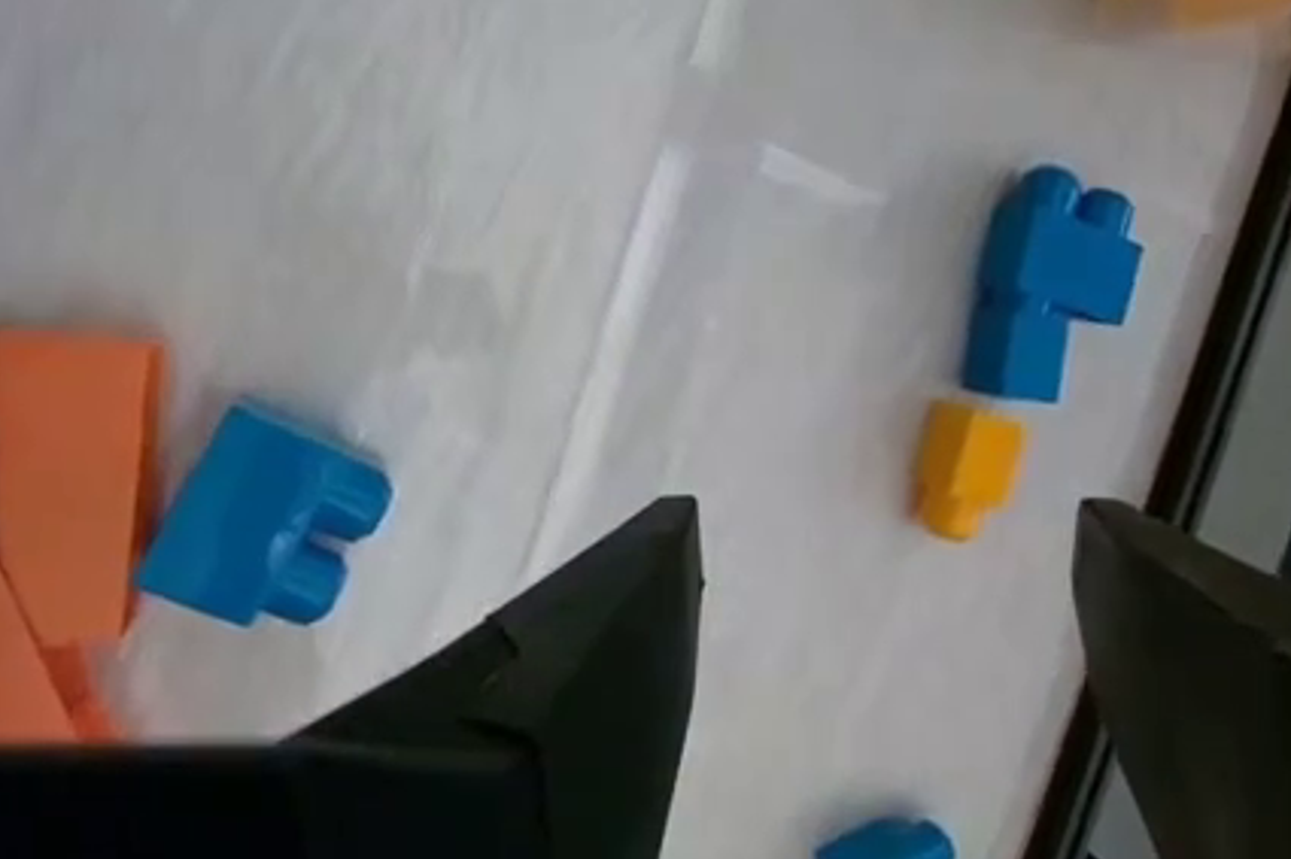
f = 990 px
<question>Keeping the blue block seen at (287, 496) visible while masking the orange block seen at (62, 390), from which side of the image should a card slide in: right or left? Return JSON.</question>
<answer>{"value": "left"}</answer>
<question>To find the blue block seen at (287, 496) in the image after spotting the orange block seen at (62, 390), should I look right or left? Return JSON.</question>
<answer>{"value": "right"}</answer>
